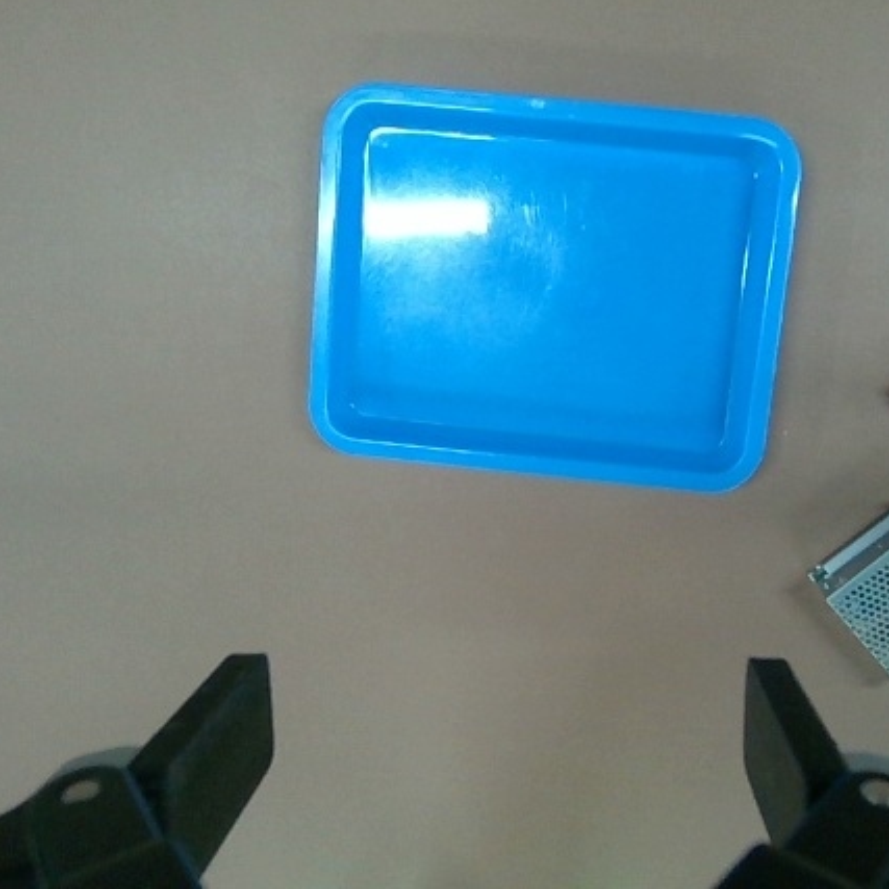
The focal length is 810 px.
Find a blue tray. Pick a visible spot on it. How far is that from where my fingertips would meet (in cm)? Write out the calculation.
Where the fingertips would meet: at (507, 703), depth ≈ 16.4 cm
Blue tray: at (554, 275), depth ≈ 59.6 cm
Ahead = object depth - fingertip depth = 59.6 - 16.4 = 43.2 cm
Right of the fingertips ≈ 0.8 cm
Down from the fingertips ≈ -15.2 cm
Distance = √(ahead² + right² + down²) = √(43.2² + 0.8² + (-15.2)²) = 45.8 cm
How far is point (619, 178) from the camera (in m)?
0.584
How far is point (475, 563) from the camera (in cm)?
63.0
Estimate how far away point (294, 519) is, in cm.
62.9
